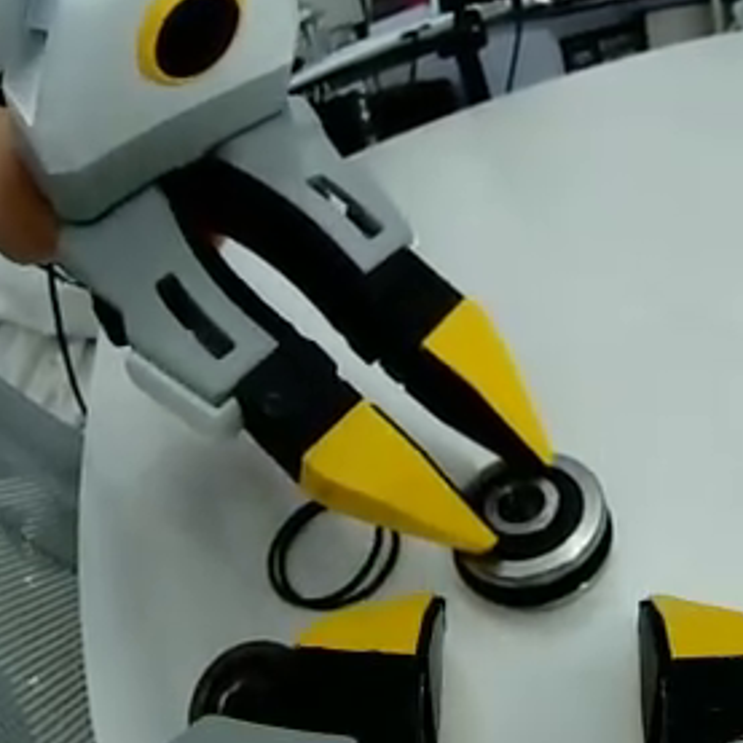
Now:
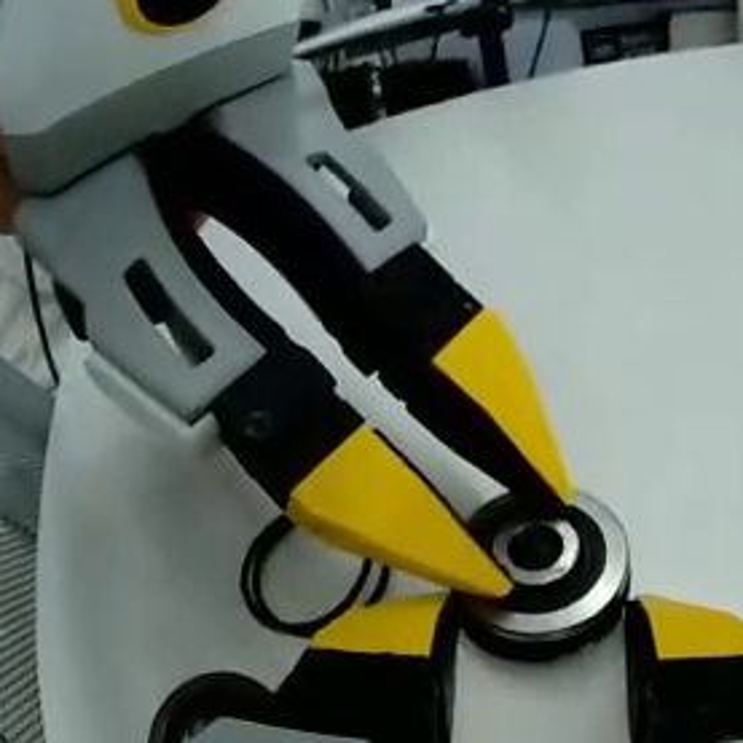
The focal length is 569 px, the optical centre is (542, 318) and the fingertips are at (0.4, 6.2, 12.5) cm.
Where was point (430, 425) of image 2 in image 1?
[425, 402]
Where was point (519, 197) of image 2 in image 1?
[503, 204]
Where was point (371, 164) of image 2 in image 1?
[363, 183]
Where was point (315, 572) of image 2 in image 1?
[333, 552]
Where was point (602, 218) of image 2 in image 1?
[581, 216]
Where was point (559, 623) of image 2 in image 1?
[542, 567]
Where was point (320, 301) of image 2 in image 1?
[324, 301]
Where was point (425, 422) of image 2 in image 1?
[421, 400]
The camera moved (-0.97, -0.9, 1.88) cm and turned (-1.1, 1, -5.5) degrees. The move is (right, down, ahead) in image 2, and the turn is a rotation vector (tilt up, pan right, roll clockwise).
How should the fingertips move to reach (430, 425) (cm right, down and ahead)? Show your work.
Match in image 1: (425, 402)
Lens distortion: small
With the camera's turn undone = (425, 402) rotated by (1.1, -1, 5.5) degrees = (408, 379)
Shift in y = 379 - 425 = -46 px
Pixels from centre = 379 - 318 = 61 px
Depth = (focal length * move down - pixels from centre * move ahead) / shift = (569 * (-0.9) - 61 * 1.88) / (-46) = (-512.1 - 114.68) / (-46) = -626.78 / (-46) = 13.6 cm
Right of the camera = (x - centre x) * depth / focal length = (430 - 542) * 13.6 / 569 = -2.7 cm
Down from the camera = (y - centre y) * depth / focal length = (425 - 318) * 13.6 / 569 = 2.6 cm
Offset = (right, down, depth) - fingertips = (-2.7, 2.6, 13.6) - (0.4, 6.2, 12.5) = (-3.1, -3.6, 1.1) cm
Between the fingers? no
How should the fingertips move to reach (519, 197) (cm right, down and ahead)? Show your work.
Match in image 1: (503, 204)
Lens distortion: small
With the camera's turn undone = (503, 204) rotated by (1.1, -1, 5.5) degrees = (505, 189)
Shift in x = 505 - 519 = -14 px
Pixels from centre = 505 - 542 = -37 px
Depth = (focal length * move right - pixels from centre * move ahead) / shift = (569 * (-0.97) - (-37) * 1.88) / (-14) = (-551.93 - (-69.56)) / (-14) = -482.37 / (-14) = 34.5 cm
Right of the camera = (x - centre x) * depth / focal length = (519 - 542) * 34.5 / 569 = -1.4 cm
Down from the camera = (y - centre y) * depth / focal length = (197 - 318) * 34.5 / 569 = -7.3 cm
Offset = (right, down, depth) - fingertips = (-1.4, -7.3, 34.5) - (0.4, 6.2, 12.5) = (-1.8, -13.5, 22.0) cm
Between the fingers? no
